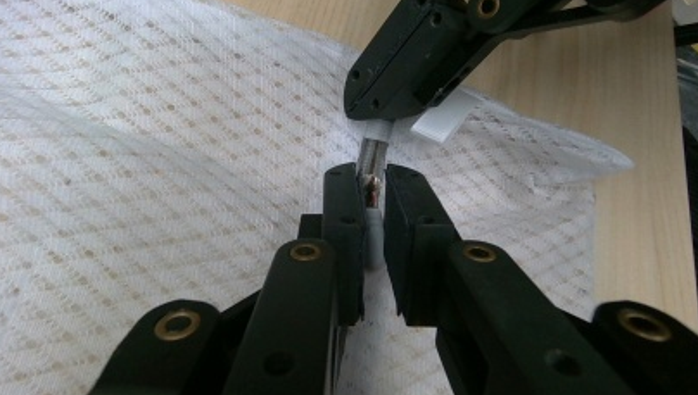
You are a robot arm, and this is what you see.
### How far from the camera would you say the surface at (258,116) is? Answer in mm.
119

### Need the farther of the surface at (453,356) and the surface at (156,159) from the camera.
surface at (156,159)

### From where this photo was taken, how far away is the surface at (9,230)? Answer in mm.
92

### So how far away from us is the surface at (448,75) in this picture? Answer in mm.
98

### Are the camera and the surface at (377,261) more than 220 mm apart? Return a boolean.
False

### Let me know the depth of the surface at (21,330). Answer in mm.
88

